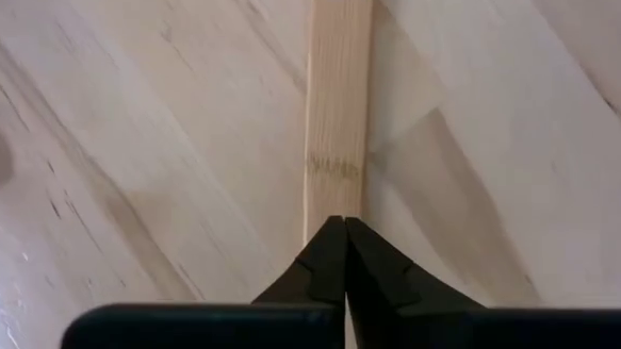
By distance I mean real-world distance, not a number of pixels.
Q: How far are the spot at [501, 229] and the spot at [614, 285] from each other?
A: 4.7 centimetres
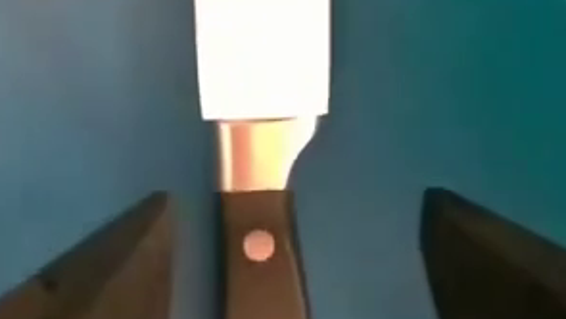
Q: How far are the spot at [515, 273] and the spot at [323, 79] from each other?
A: 5.0 centimetres
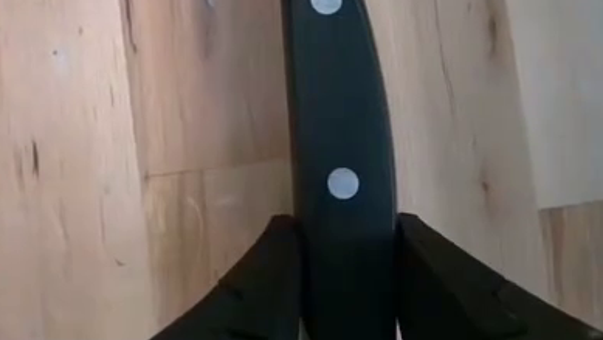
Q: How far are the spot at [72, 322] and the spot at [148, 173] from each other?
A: 2.9 centimetres
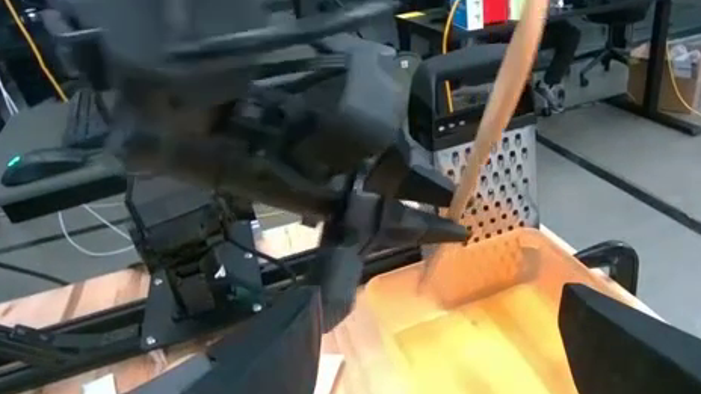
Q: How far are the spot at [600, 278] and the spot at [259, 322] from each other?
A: 40.6 centimetres
